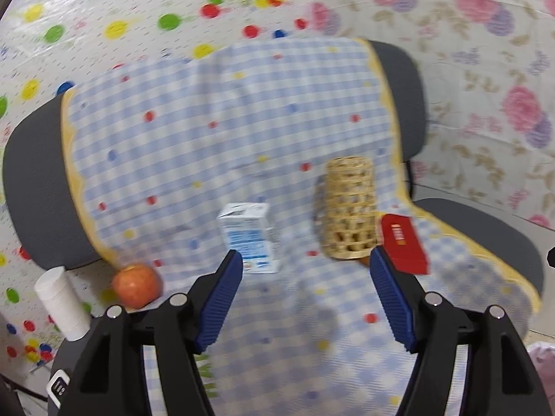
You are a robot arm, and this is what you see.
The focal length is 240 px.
Q: Let me know the length of the woven beige roll. In inches, please. Round it.
A: 6 inches
Q: the woven beige roll, width
In inches, please. Round it.
A: 3 inches
Q: I want to know how far the milk carton is from the camera. In inches, please. Round it.
A: 12 inches
